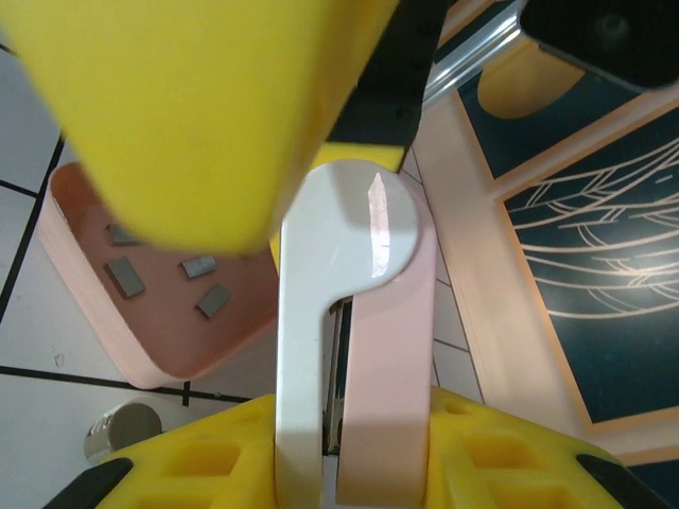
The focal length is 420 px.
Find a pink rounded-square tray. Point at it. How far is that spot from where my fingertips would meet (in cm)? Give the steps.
Where the fingertips would meet: pixel (348, 413), depth: about 9.3 cm
Pink rounded-square tray: pixel (159, 339), depth: about 25.1 cm
Forward = object depth - fingertip depth = 25.1 - 9.3 = 15.8 cm
Right of the fingertips: about -11.0 cm
Down from the fingertips: about 1.4 cm
Distance = sqrt(forward^2 + right^2 + down^2) = sqrt(15.8^2 + (-11.0)^2 + 1.4^2) = 19.3 cm
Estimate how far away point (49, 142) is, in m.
0.257
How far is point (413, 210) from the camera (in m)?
0.079
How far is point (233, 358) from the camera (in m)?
0.284
